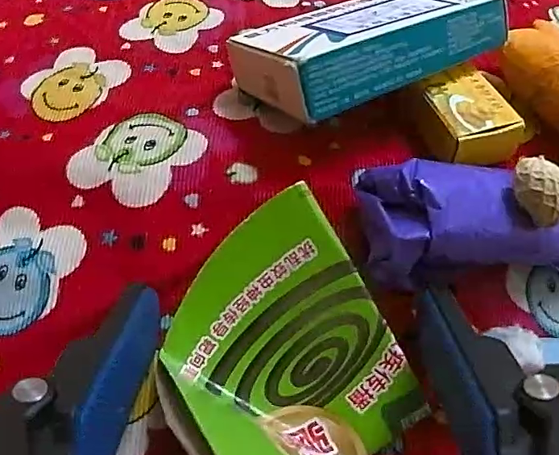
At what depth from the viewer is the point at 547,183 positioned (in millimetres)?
111

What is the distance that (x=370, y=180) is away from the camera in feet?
0.421

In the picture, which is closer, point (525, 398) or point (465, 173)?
point (525, 398)

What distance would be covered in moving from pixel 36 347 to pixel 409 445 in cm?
9.5

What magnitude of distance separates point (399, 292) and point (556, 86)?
0.095 meters

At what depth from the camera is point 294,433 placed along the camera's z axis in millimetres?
107

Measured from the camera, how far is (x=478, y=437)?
2.91 inches

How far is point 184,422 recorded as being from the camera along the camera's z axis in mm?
105

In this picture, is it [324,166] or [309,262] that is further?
[324,166]

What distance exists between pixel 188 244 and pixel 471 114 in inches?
3.64

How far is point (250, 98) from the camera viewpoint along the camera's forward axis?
0.163 metres

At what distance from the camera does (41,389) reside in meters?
0.077

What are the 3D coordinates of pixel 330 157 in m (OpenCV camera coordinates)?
(0.016, -0.021, 0.150)

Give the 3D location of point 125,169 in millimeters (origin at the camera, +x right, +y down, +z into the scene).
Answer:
(-46, -16, 142)

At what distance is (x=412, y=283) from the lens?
0.125 metres

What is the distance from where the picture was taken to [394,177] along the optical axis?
0.399 feet

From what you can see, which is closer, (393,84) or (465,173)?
(465,173)

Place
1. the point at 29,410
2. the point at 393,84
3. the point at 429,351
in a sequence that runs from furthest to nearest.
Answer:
1. the point at 393,84
2. the point at 429,351
3. the point at 29,410

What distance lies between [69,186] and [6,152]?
0.029 meters

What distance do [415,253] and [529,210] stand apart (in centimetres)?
3.3

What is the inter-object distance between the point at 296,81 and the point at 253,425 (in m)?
0.087

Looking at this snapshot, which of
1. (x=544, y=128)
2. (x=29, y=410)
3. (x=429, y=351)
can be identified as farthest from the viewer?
(x=544, y=128)

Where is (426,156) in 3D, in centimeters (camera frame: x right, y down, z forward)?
(4.7, -2.2, 15.4)
